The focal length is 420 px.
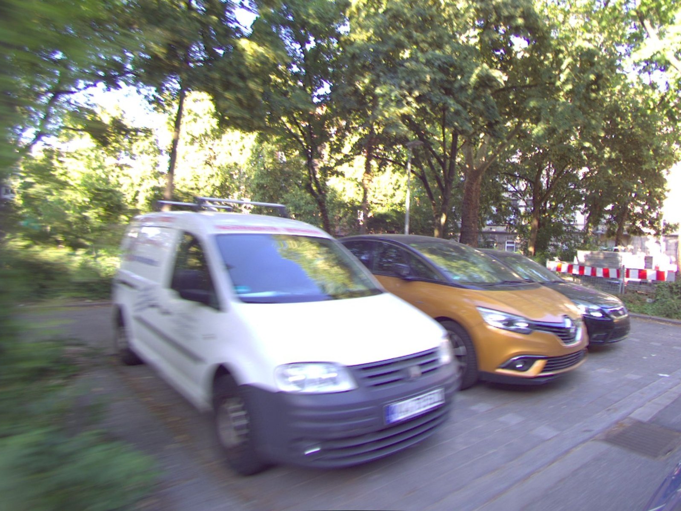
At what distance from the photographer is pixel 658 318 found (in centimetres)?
896

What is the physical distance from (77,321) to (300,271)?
4.51 meters

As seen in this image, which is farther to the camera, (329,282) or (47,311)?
(47,311)

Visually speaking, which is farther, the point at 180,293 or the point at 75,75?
the point at 180,293

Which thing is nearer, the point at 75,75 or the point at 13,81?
the point at 13,81

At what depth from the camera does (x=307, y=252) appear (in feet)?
16.2

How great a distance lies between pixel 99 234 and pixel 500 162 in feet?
79.5

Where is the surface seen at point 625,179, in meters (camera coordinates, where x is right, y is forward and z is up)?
(15.47, 22.38, 3.98)

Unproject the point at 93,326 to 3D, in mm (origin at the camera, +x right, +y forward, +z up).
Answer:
(-3817, 6697, -1053)

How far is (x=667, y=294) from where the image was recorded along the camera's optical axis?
9772 millimetres

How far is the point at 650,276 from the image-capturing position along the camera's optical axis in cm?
1091

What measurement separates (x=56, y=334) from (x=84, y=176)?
31560 millimetres

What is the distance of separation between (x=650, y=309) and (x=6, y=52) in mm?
11592

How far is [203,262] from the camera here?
4102 millimetres

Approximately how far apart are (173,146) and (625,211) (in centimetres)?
2885

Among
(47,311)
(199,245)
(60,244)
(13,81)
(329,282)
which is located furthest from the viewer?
(60,244)

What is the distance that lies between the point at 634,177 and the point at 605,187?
2625mm

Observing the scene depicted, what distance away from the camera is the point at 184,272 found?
366cm

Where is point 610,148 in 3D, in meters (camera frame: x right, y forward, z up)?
(11.66, 17.74, 4.42)

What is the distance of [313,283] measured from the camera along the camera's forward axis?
385 cm

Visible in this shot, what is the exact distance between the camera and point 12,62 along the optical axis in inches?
75.5

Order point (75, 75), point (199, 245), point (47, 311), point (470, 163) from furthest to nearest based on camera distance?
point (470, 163) → point (47, 311) → point (199, 245) → point (75, 75)

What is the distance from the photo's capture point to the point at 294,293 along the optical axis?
3.28 meters
